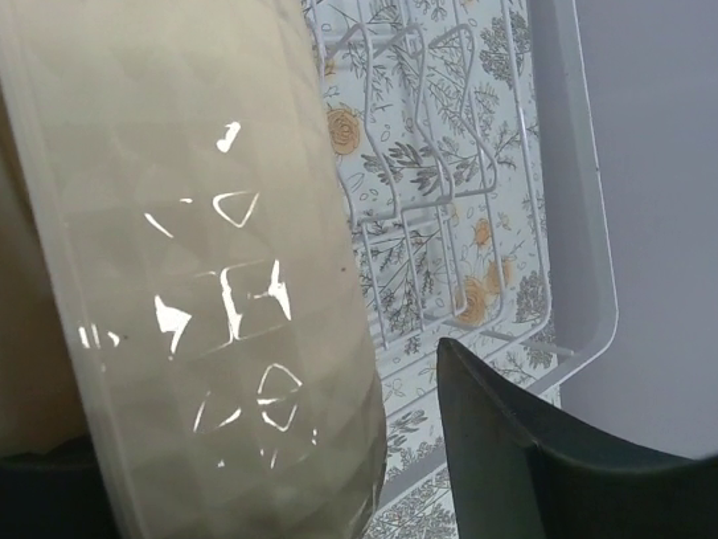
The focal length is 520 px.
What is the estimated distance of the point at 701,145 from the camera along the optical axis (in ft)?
1.25

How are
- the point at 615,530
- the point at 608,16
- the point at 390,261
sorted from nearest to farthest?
the point at 615,530, the point at 390,261, the point at 608,16

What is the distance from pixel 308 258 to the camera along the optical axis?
0.08 meters

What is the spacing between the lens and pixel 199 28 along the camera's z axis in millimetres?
71

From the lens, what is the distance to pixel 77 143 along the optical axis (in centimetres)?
6.1

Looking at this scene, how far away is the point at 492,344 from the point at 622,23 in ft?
0.89

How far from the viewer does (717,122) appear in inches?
14.62

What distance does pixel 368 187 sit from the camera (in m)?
0.32

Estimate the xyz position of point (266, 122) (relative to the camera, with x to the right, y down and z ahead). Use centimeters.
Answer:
(-1.4, -2.1, 7.7)

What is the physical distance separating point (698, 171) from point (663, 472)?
422 mm

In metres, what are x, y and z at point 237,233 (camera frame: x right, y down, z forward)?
(-0.016, -0.005, 0.070)

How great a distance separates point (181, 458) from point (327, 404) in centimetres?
2.2

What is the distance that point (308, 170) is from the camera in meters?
0.08

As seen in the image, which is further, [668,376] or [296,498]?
[668,376]

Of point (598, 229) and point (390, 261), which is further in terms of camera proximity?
point (598, 229)

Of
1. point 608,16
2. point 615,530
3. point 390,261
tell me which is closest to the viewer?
point 615,530

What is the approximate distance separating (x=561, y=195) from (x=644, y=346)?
148mm

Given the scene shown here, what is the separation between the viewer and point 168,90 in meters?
0.07

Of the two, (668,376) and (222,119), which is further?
(668,376)

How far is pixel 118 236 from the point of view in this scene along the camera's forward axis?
0.203ft

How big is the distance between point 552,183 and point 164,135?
1.442 ft

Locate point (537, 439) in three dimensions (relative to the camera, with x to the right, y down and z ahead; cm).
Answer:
(2.7, 2.6, 7.8)
